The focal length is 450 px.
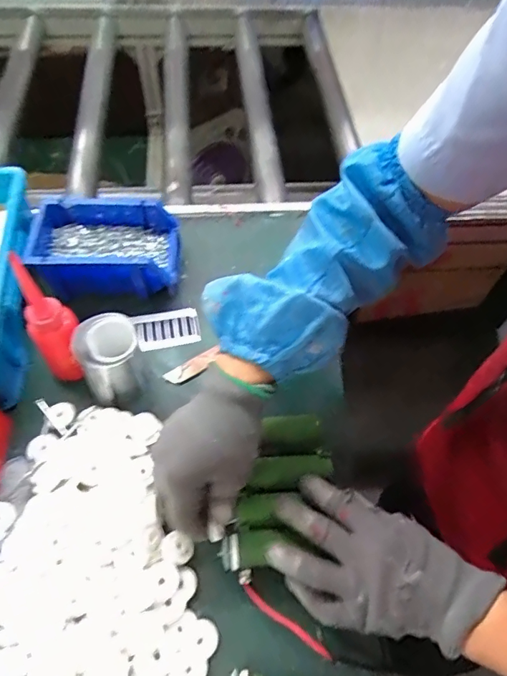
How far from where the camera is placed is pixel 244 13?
104.3cm

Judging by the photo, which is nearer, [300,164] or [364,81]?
[364,81]

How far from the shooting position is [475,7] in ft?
3.620

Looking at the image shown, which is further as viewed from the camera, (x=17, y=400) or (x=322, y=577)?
(x=17, y=400)

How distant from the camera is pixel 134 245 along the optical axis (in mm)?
550

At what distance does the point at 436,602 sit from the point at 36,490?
1.127ft

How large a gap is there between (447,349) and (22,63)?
1402 millimetres

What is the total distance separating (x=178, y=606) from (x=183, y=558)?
35 millimetres

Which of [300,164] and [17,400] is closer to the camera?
[17,400]

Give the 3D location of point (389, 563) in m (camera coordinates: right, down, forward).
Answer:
(0.099, 0.164, 0.330)

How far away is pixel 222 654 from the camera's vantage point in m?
0.360

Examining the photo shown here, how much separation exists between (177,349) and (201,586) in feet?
0.792

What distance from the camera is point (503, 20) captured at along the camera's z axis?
0.261 metres

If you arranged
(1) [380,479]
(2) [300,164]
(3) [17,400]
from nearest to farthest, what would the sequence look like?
(3) [17,400] < (1) [380,479] < (2) [300,164]

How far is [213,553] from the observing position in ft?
1.295

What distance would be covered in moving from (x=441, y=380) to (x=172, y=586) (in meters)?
1.305

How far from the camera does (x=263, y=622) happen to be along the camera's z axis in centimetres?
37.2

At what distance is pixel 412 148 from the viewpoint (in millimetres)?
327

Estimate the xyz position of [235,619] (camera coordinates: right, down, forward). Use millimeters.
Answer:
(-14, 231, 373)

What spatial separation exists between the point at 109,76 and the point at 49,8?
16.6 cm

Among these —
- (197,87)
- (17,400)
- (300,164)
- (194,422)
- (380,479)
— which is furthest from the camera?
(300,164)

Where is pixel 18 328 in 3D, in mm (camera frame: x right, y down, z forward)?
(-248, -10, 481)

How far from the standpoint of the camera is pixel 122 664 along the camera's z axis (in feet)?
1.111
